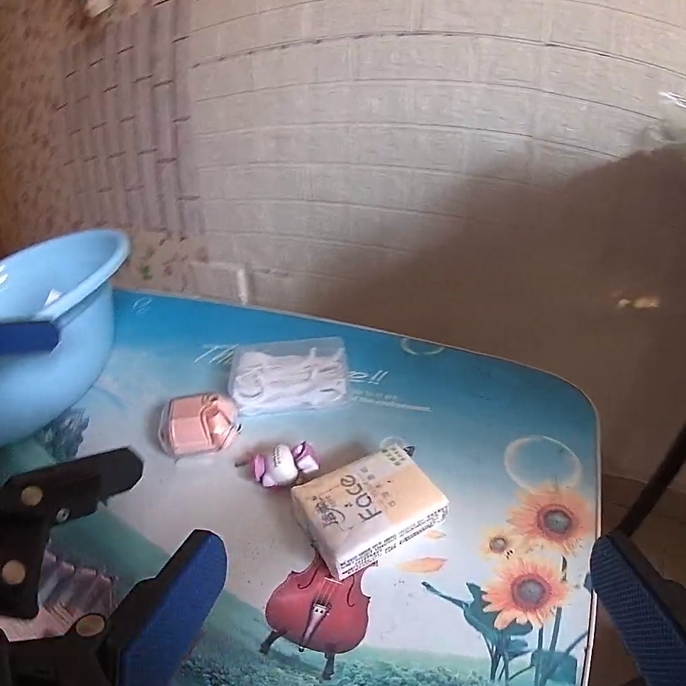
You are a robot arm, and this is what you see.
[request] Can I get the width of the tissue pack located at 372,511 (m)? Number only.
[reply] 0.065
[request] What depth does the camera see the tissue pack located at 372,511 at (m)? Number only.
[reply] 0.196
